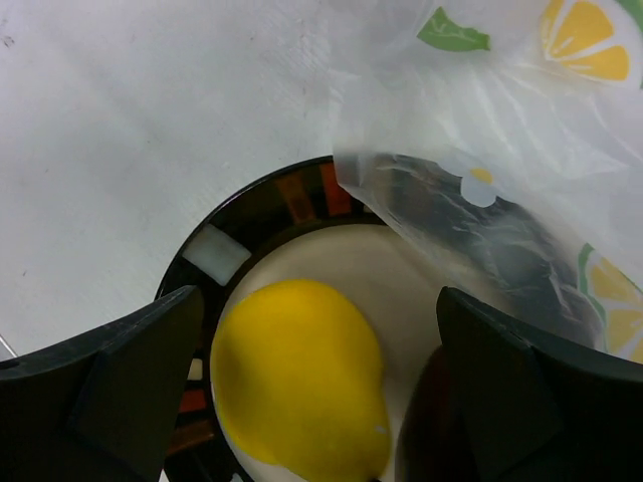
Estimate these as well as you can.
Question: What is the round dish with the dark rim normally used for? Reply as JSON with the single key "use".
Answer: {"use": "holding or serving food"}

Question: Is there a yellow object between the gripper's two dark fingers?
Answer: Yes, a lumpy yellow object is between the two fingers.

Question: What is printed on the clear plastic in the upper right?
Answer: It is printed with yellow citrus slices and green leaves.

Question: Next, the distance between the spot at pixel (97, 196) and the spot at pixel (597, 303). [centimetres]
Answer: 26.7

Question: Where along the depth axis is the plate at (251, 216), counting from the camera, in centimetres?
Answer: 19.2

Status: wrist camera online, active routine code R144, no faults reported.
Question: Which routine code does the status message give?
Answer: The status message gives routine code R144.

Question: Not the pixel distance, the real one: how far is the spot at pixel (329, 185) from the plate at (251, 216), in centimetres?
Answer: 4.1

